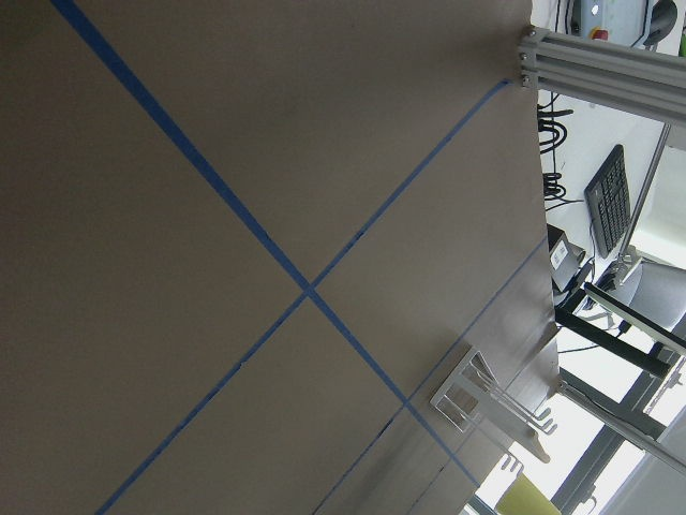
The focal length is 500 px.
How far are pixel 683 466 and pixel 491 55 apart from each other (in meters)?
1.267

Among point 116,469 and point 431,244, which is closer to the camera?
point 116,469

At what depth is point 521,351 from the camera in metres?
1.128

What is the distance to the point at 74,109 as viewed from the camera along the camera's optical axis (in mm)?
308

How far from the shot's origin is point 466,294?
31.64 inches

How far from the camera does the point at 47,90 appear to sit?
0.294m

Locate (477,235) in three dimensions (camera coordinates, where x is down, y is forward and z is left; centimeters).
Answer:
(-3.7, 73.4, -19.7)

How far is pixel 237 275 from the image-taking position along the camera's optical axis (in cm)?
45.9

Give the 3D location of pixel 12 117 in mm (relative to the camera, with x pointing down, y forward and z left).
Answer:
(-83, 289, 193)

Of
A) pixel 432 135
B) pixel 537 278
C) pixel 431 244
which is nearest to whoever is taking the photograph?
pixel 432 135

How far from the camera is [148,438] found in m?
0.478

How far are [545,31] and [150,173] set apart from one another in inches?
18.39

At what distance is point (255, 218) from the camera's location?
0.442 metres

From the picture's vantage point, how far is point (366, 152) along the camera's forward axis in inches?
19.62

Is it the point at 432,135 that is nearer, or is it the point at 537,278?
the point at 432,135

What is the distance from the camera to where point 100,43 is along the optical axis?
301 millimetres

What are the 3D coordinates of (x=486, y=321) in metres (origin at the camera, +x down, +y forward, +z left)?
(0.111, 0.907, -0.259)

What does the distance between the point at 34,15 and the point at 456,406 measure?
861 millimetres

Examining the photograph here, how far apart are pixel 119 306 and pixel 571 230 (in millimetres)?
1175

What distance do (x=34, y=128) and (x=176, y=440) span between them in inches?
13.11

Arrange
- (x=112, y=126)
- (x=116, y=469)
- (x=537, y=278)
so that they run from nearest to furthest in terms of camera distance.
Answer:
(x=112, y=126) < (x=116, y=469) < (x=537, y=278)

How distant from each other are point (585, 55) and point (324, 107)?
0.981 feet

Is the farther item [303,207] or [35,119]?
[303,207]
